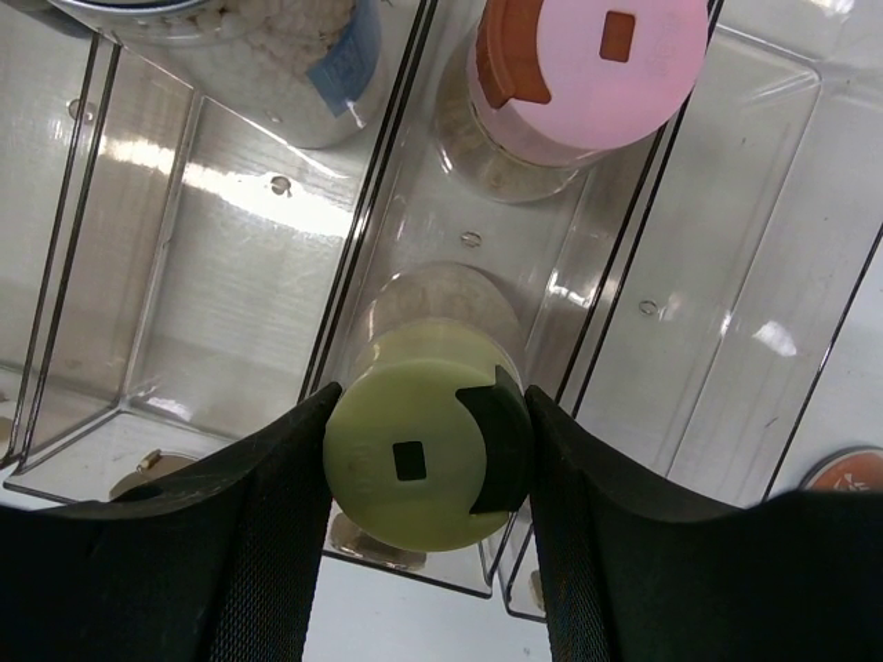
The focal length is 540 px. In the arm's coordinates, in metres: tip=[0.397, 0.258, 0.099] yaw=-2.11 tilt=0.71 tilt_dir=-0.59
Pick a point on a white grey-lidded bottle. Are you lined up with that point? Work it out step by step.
White grey-lidded bottle: at (264, 57)
Spot straight below the gripper: (432, 396)
Error right in the picture ≈ -0.032 m
Error up in the picture ≈ 0.079 m
Picture right, in the arm's axes = (cos(yaw), sin(yaw)) = (cos(-2.11), sin(-2.11)) = (-0.513, -0.858)
Picture up, in the arm's axes = (-sin(yaw), cos(yaw)) = (0.858, -0.513)
Move = error right × picture right + error up × picture up = -0.032 × (-0.513, -0.858) + 0.079 × (0.858, -0.513) = (0.084, -0.013) m
Target = tip + move = (0.397, 0.258) + (0.084, -0.013) = (0.481, 0.245) m
Length of the move = √(0.084² + (-0.013)²) = 0.085 m
Lined up (within 0.02 m)? 0.085 ≥ 0.02, so no
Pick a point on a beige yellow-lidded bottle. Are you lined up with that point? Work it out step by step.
Beige yellow-lidded bottle: at (402, 470)
Spot straight below the gripper: (432, 396)
Error right in the picture ≈ -0.006 m
Error up in the picture ≈ -0.007 m
Picture right, in the arm's axes = (cos(yaw), sin(yaw)) = (cos(-2.11), sin(-2.11)) = (-0.513, -0.858)
Picture up, in the arm's axes = (-sin(yaw), cos(yaw)) = (0.858, -0.513)
Move = error right × picture right + error up × picture up = -0.006 × (-0.513, -0.858) + (-0.007) × (0.858, -0.513) = (-0.003, 0.009) m
Target = tip + move = (0.397, 0.258) + (-0.003, 0.009) = (0.394, 0.267) m
Length of the move = √((-0.003)² + 0.009²) = 0.009 m
Lined up (within 0.02 m)? 0.009 < 0.02, so yes
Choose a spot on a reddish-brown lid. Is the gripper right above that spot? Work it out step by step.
Reddish-brown lid: at (845, 476)
Spot straight below the gripper: (432, 396)
Error right in the picture ≈ 0.182 m
Error up in the picture ≈ -0.061 m
Picture right, in the arm's axes = (cos(yaw), sin(yaw)) = (cos(-2.11), sin(-2.11)) = (-0.513, -0.858)
Picture up, in the arm's axes = (-sin(yaw), cos(yaw)) = (0.858, -0.513)
Move = error right × picture right + error up × picture up = 0.182 × (-0.513, -0.858) + (-0.061) × (0.858, -0.513) = (-0.146, -0.125) m
Target = tip + move = (0.397, 0.258) + (-0.146, -0.125) = (0.251, 0.133) m
Length of the move = √((-0.146)² + (-0.125)²) = 0.192 m
Lined up (within 0.02 m)? 0.192 ≥ 0.02, so no
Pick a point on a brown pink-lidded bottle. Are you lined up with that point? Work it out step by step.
Brown pink-lidded bottle: at (587, 62)
Spot straight below the gripper: (432, 396)
Error right in the picture ≈ 0.034 m
Error up in the picture ≈ 0.078 m
Picture right, in the arm's axes = (cos(yaw), sin(yaw)) = (cos(-2.11), sin(-2.11)) = (-0.513, -0.858)
Picture up, in the arm's axes = (-sin(yaw), cos(yaw)) = (0.858, -0.513)
Move = error right × picture right + error up × picture up = 0.034 × (-0.513, -0.858) + 0.078 × (0.858, -0.513) = (0.049, -0.069) m
Target = tip + move = (0.397, 0.258) + (0.049, -0.069) = (0.446, 0.189) m
Length of the move = √(0.049² + (-0.069)²) = 0.085 m
Lined up (within 0.02 m)? 0.085 ≥ 0.02, so no
